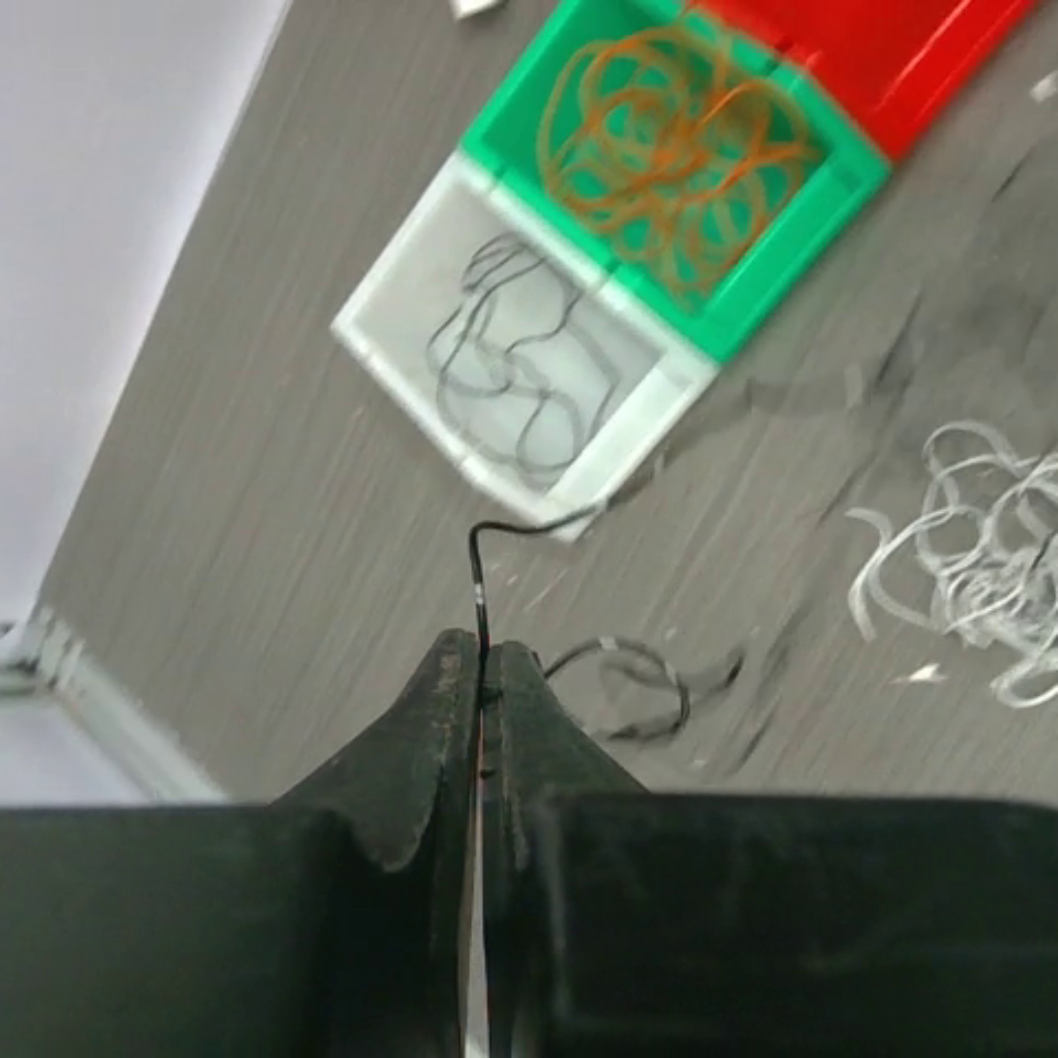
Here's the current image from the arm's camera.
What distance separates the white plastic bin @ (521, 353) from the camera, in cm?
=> About 56.1cm.
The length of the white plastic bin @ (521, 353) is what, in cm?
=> I make the white plastic bin @ (521, 353) about 18.6cm.
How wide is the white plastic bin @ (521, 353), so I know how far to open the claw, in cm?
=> Best guess: 12.0cm.
